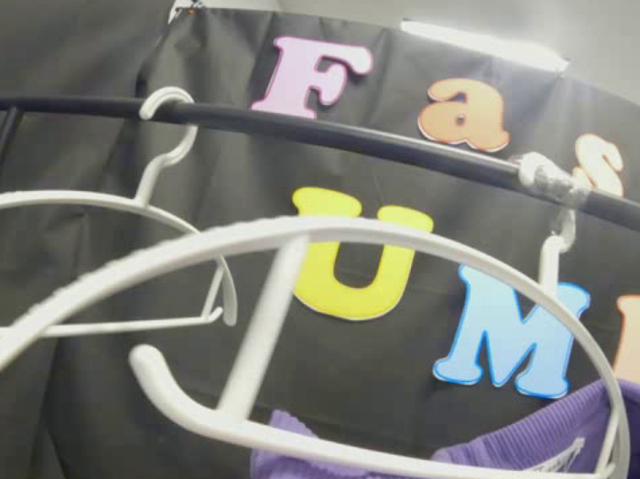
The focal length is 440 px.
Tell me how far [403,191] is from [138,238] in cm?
67.3

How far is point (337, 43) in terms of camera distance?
3.827 ft

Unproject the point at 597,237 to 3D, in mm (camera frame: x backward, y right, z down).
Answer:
(-988, 755, -21)

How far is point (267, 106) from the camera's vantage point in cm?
111.9

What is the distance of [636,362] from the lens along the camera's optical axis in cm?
89.8

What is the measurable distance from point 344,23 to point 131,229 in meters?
0.947

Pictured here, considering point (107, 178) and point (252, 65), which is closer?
point (107, 178)

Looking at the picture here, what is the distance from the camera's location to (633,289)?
0.949 m

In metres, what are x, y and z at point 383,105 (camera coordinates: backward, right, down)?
(-1.114, 0.178, -0.416)

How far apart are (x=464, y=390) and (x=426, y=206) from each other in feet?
1.703

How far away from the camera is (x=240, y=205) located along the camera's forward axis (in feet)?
3.487

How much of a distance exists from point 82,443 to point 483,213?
3.946 ft

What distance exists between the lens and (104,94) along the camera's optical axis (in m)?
0.999

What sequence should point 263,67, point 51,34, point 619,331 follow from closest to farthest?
point 51,34, point 619,331, point 263,67

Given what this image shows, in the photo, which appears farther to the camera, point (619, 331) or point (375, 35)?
point (375, 35)

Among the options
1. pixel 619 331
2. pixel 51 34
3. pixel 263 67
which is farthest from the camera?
pixel 263 67

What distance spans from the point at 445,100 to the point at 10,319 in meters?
1.265

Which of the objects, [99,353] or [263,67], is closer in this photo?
[99,353]

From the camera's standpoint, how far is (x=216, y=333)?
933 millimetres

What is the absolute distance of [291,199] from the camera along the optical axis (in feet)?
3.533

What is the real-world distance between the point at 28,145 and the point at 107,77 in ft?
1.117

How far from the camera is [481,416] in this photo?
899mm

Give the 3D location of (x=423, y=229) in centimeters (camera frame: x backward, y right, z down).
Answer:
(-103.4, 25.6, -3.0)
